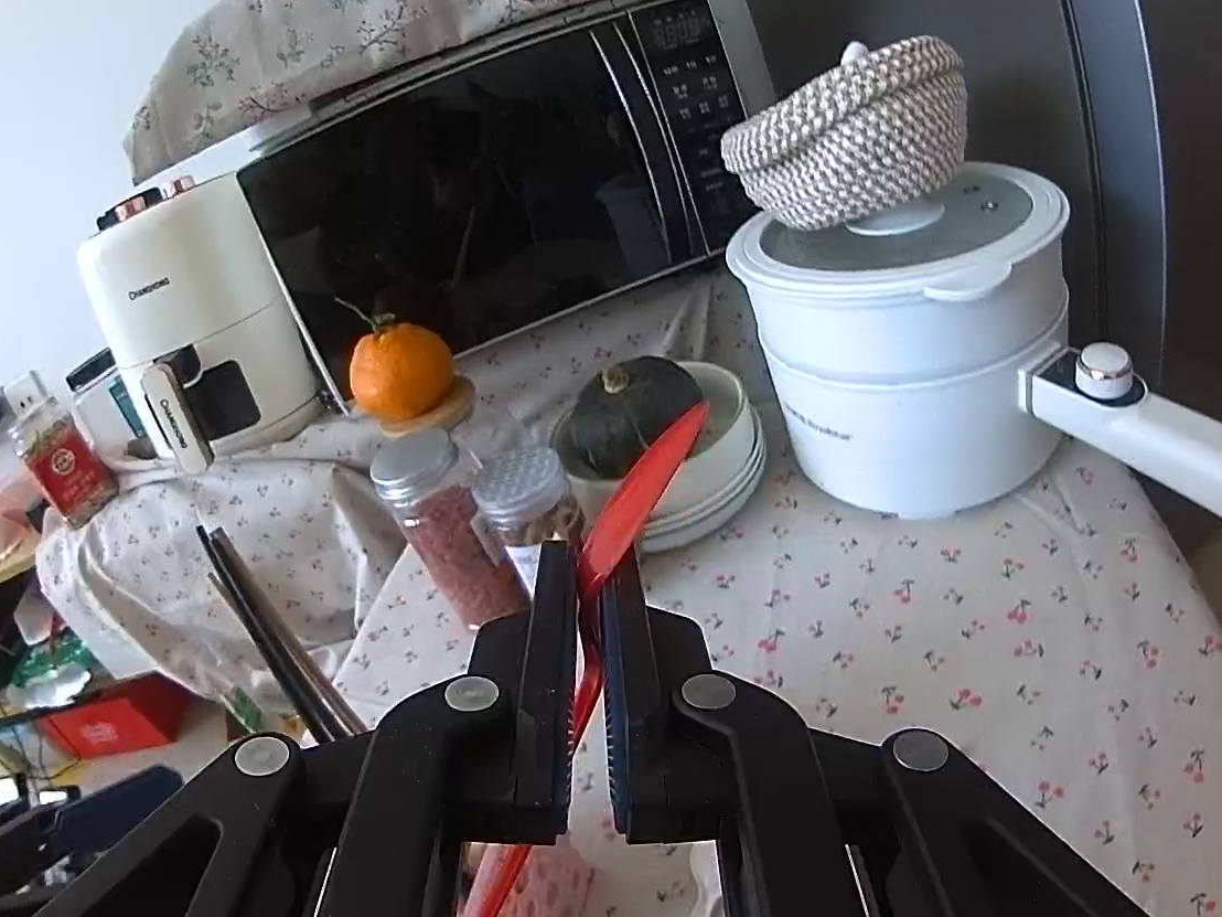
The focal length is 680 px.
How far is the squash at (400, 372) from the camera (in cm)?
53.0
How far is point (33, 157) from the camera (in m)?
0.70
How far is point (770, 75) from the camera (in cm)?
84.6
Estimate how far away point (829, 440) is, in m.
0.41
